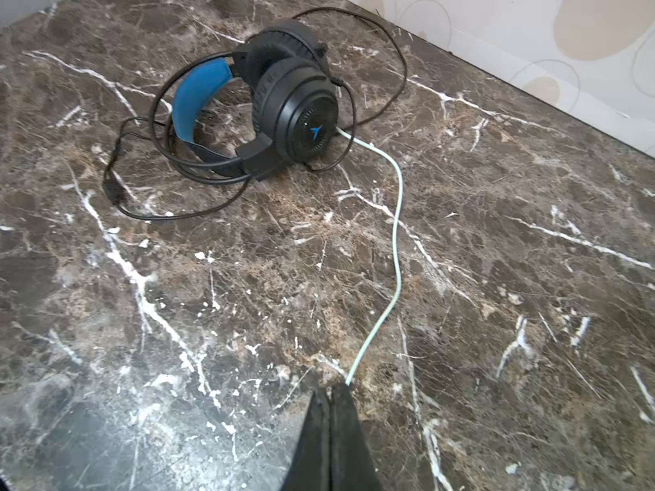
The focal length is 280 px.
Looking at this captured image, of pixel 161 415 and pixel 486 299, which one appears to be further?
pixel 486 299

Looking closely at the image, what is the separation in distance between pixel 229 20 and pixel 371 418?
57.9 cm

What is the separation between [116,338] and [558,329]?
44.4cm

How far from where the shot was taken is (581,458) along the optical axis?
243 mm

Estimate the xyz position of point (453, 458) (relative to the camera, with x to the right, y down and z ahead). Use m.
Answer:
(0.110, 0.174, 0.240)

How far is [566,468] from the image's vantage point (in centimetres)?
24.0

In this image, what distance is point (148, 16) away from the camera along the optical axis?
454 mm

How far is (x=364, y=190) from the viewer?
34.2 cm

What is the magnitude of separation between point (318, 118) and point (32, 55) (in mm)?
457

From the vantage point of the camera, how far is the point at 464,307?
0.954 feet

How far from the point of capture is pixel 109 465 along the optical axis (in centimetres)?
23.0

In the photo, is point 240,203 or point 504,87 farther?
point 504,87

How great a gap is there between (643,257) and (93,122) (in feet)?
2.32

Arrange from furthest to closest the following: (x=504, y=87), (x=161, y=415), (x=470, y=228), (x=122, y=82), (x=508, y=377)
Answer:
(x=504, y=87) → (x=122, y=82) → (x=470, y=228) → (x=508, y=377) → (x=161, y=415)

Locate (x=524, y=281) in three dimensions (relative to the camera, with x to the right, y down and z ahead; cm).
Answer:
(22.1, 3.8, 30.6)

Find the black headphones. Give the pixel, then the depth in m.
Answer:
(292,115), 0.272 m

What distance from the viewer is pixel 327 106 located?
0.966 feet

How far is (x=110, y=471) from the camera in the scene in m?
0.23
